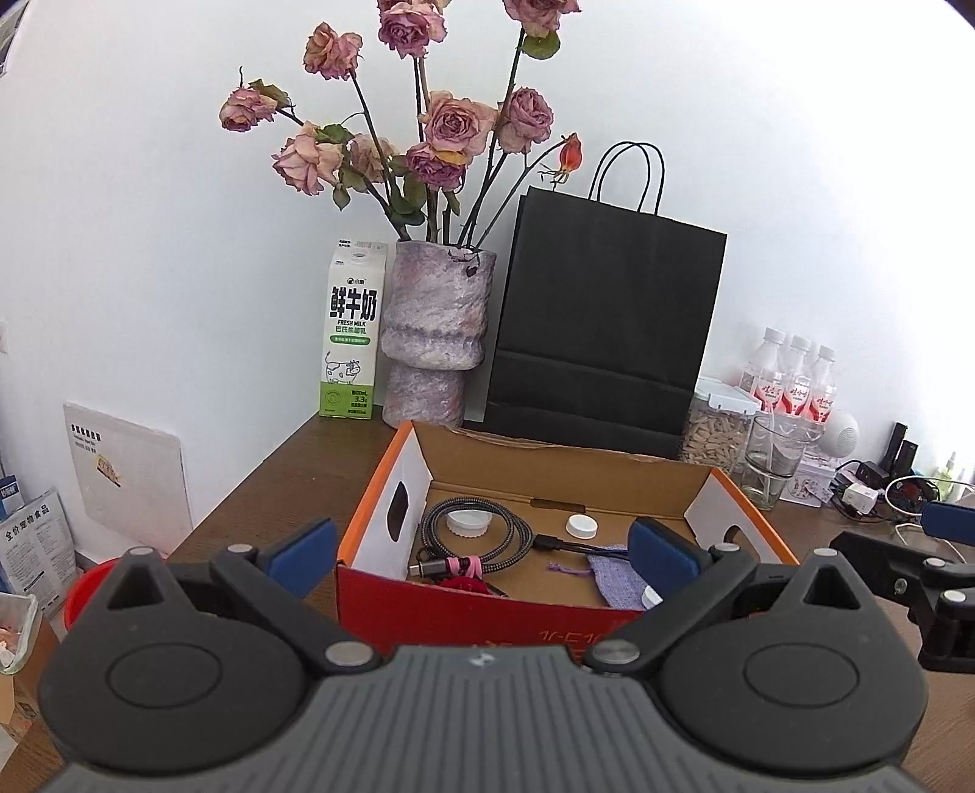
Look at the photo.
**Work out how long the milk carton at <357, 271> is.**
About 0.226 m.

